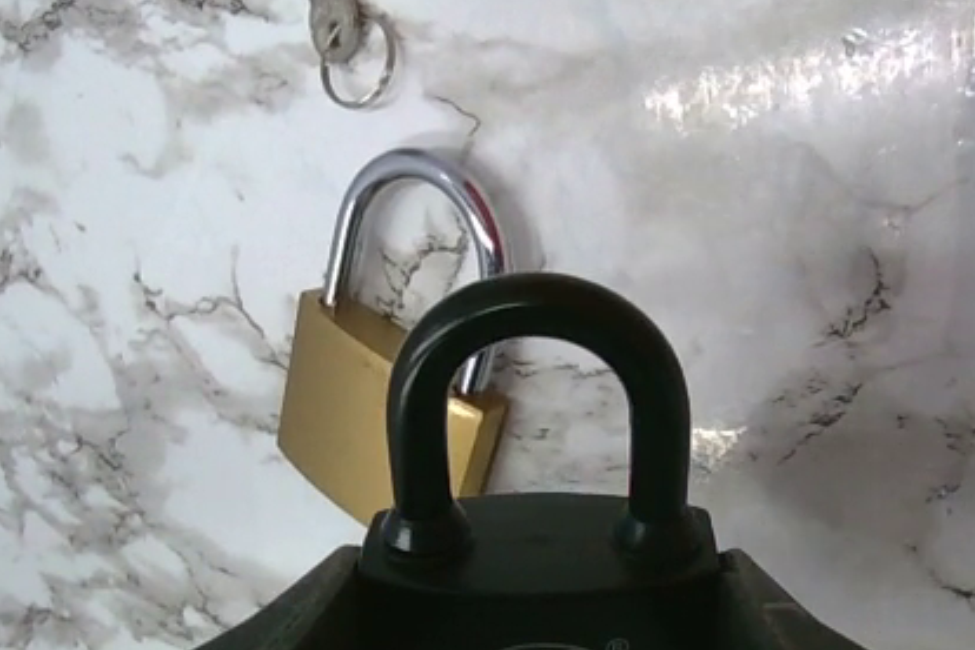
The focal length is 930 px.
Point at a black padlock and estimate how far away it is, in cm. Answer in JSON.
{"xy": [540, 625], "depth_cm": 12.6}
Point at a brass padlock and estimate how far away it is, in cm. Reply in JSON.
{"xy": [330, 436], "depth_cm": 25.0}
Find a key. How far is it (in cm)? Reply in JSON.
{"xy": [335, 29], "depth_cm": 22.8}
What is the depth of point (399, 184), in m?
0.233
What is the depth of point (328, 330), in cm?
24.0
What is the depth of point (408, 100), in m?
0.223
